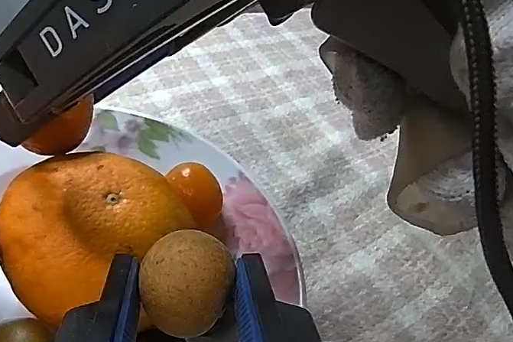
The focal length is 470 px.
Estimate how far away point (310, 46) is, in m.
0.38
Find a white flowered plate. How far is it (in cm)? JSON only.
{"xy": [277, 242], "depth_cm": 18.9}
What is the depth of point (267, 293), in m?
0.10
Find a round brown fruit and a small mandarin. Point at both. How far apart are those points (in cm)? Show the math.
Round brown fruit: at (185, 281), depth ≈ 11.9 cm
Small mandarin: at (63, 133), depth ≈ 16.6 cm
Gap across the image ≈ 6.0 cm
Depth gap = 16.6 - 11.9 = 4.7 cm
Distance = √(gap across the image² + depth gap²) = √(6.0² + 4.7²) = 7.6 cm
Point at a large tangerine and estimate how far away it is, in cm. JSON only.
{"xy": [82, 228], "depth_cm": 14.3}
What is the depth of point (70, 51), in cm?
8.4
